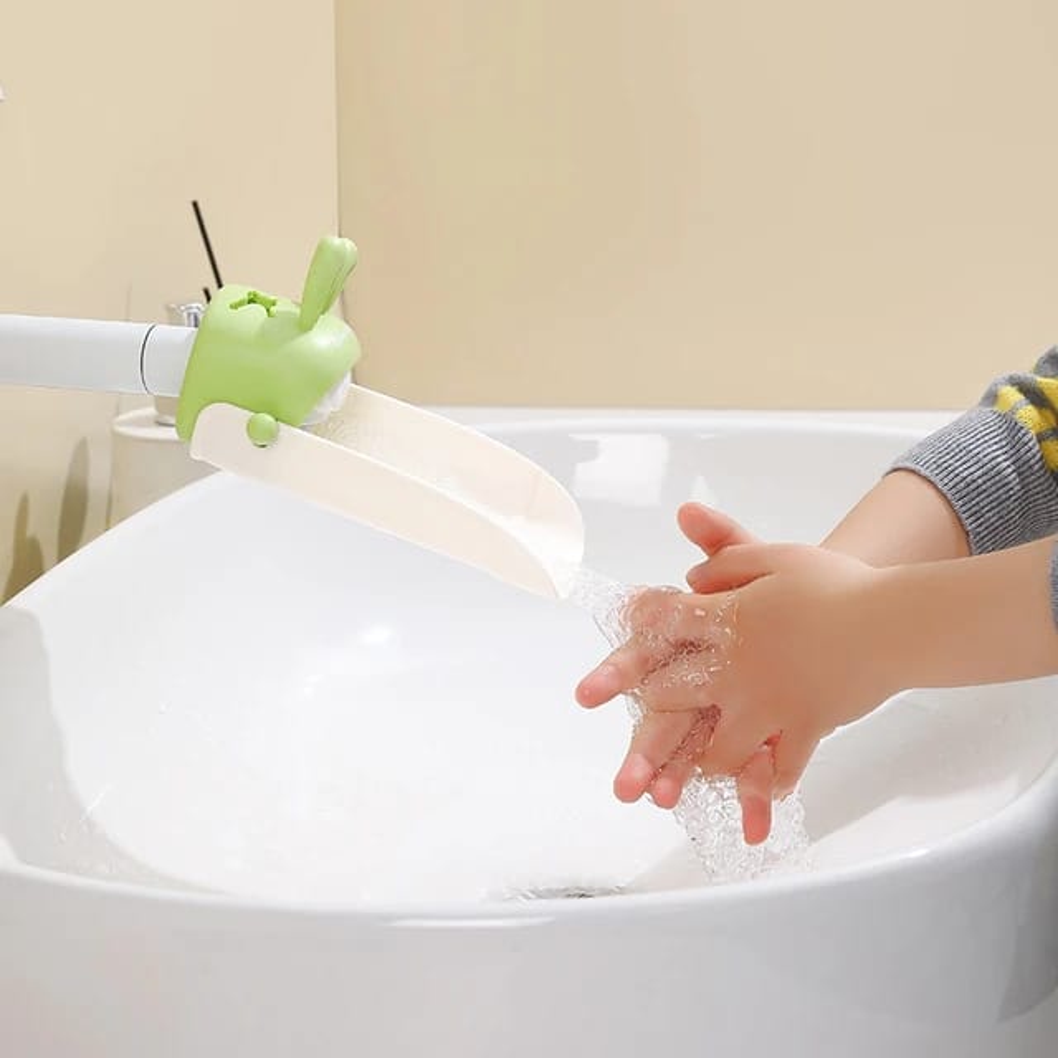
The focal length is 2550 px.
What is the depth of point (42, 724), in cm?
90.2
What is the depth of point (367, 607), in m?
1.187
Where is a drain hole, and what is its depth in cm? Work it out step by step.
Location: (564, 893)
Endpoints: (503, 896), (622, 890)
Size in the image = √((622 − 503)² + (896 − 890)²) = 119 px
True size ≈ 4.4 cm
Depth = focal length × true size ÷ size in the image = 2550 × 4.4 ÷ 119 = 94.3 cm
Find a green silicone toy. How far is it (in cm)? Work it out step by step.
Location: (271, 349)
Endpoints: (179, 433), (356, 262)
Size in the image = √((356 − 179)² + (433 − 262)²) = 246 px
True size ≈ 7.7 cm
Depth = focal length × true size ÷ size in the image = 2550 × 7.7 ÷ 246 = 79.8 cm
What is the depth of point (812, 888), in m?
0.704
